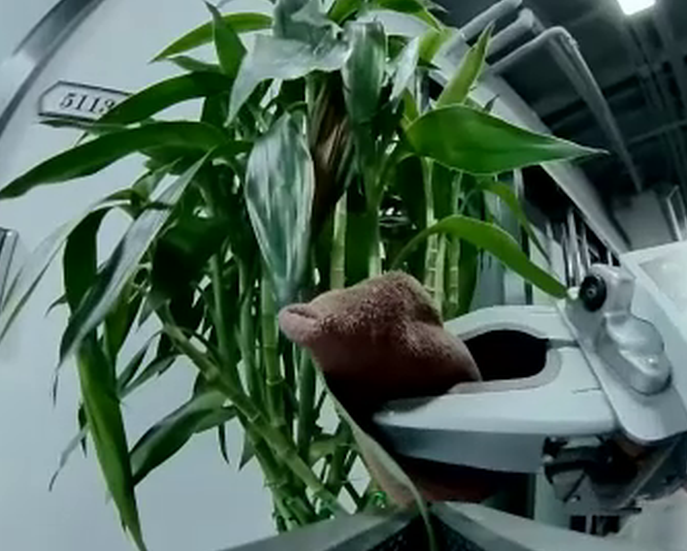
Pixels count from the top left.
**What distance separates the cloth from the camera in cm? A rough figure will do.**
11

